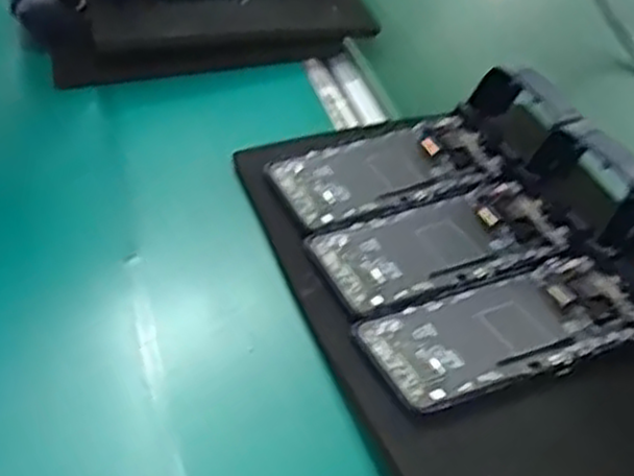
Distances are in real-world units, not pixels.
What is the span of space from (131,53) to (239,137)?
11.8 centimetres

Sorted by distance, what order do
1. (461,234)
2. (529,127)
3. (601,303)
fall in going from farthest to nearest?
1. (529,127)
2. (461,234)
3. (601,303)

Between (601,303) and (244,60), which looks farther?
(244,60)

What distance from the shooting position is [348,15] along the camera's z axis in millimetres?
746

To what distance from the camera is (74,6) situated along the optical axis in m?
0.703

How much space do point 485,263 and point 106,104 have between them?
0.358m

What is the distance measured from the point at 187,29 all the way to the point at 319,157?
0.207 m

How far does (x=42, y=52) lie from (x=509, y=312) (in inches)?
17.86

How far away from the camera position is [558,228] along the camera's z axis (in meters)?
0.535

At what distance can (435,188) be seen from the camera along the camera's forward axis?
57.2 centimetres

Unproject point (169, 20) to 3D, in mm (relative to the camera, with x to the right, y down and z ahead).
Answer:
(-130, -190, 710)

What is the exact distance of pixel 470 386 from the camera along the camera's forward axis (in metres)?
0.422

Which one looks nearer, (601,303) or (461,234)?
(601,303)

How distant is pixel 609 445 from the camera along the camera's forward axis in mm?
392

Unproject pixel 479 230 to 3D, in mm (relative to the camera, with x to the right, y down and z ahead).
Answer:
(106, -5, 536)

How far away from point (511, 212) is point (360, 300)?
0.133m

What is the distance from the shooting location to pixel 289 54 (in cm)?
73.0

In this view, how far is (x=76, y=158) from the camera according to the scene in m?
0.690

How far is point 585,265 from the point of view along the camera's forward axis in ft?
1.638

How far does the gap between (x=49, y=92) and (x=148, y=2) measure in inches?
4.74

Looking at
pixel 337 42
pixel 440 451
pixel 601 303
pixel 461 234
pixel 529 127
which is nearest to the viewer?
pixel 440 451

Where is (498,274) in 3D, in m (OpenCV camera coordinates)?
(0.112, 0.023, 0.503)

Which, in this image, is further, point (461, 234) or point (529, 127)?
point (529, 127)
